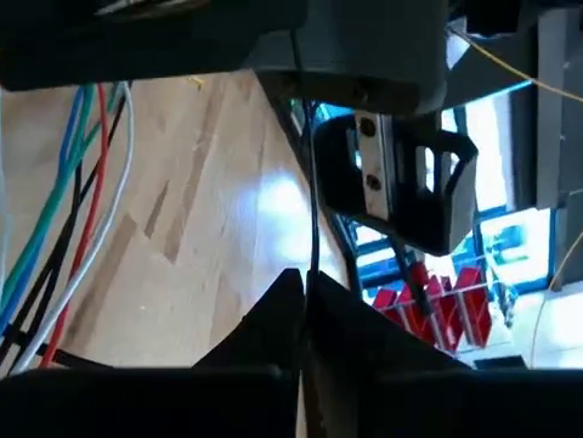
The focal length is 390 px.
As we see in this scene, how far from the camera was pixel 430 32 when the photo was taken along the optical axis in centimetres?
7.8

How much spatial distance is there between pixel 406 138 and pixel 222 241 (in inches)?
7.17

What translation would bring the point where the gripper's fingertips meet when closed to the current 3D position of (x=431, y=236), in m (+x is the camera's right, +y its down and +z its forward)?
(0.040, -0.013, 0.018)

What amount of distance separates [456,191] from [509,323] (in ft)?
12.265

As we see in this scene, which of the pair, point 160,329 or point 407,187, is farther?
point 160,329

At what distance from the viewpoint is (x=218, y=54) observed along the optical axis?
0.066m

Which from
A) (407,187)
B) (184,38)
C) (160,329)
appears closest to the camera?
(184,38)

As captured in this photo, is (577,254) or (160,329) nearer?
(160,329)

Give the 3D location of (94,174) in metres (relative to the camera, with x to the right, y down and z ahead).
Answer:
(-0.088, -0.020, 0.171)

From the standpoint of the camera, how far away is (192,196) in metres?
0.259

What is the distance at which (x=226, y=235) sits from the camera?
29.1 cm

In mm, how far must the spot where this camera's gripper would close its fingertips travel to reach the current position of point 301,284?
16

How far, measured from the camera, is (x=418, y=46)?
0.261 ft

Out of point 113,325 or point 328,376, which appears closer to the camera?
point 328,376

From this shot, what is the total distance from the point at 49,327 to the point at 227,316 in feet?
0.449

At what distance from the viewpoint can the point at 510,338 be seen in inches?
128.35

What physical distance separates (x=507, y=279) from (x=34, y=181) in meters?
3.950

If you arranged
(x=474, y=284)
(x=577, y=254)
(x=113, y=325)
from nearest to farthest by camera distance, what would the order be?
(x=113, y=325) < (x=474, y=284) < (x=577, y=254)

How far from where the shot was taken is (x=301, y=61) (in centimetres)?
7.6

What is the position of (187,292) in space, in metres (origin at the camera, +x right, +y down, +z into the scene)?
(-0.059, 0.041, 0.219)

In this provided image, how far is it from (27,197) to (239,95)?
31.9 cm

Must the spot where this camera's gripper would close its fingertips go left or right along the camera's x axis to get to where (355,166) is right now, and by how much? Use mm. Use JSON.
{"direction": "right", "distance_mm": 20}

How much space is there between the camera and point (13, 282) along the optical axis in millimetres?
117

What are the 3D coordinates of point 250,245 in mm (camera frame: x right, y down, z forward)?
(-34, 22, 329)

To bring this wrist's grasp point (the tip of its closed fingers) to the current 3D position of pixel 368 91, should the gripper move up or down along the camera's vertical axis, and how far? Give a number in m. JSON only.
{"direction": "up", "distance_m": 0.049}

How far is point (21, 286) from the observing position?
122mm

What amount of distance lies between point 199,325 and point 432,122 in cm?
16.4
